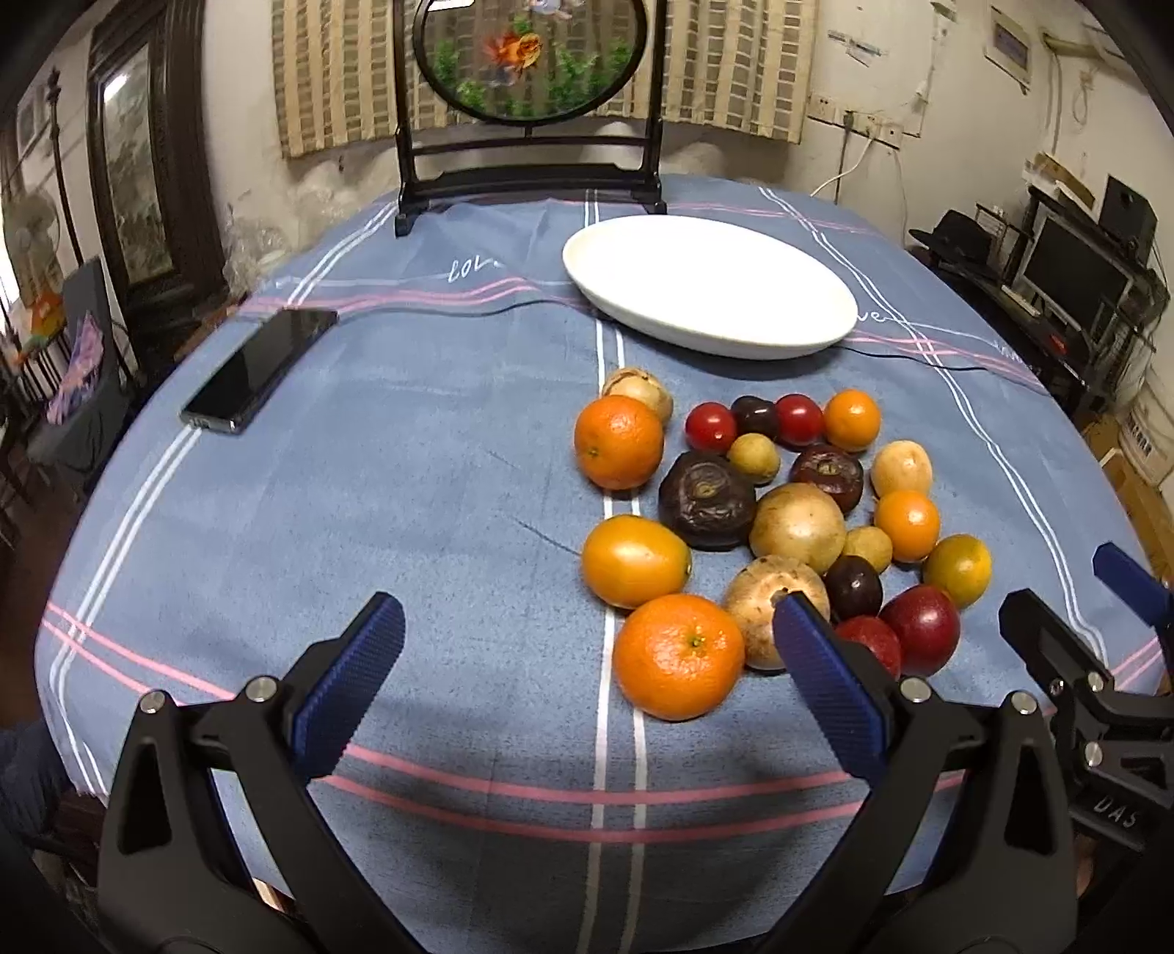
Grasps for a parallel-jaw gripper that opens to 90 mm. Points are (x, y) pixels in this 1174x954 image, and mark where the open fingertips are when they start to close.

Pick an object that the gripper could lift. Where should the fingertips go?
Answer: [[563, 455], [672, 459]]

